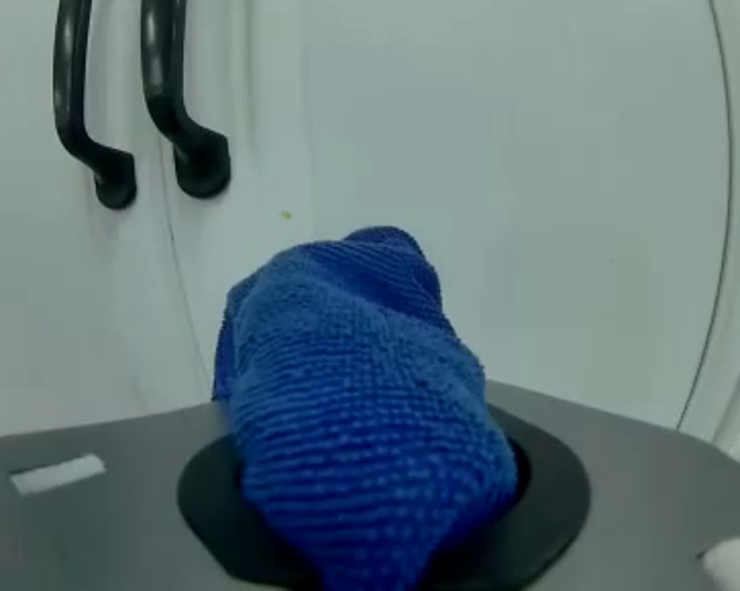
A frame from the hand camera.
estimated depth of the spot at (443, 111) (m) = 0.198
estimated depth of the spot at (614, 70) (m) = 0.148
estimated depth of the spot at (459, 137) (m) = 0.203
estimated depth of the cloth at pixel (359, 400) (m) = 0.053
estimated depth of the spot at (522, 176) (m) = 0.202
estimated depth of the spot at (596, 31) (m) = 0.139
